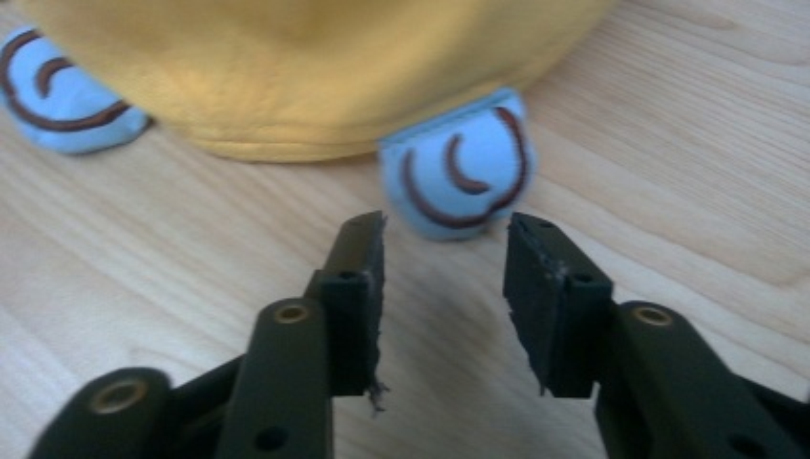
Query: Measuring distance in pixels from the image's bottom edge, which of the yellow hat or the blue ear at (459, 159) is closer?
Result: the blue ear
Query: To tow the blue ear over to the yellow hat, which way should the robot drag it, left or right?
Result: left
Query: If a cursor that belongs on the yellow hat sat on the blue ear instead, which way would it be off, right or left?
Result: right
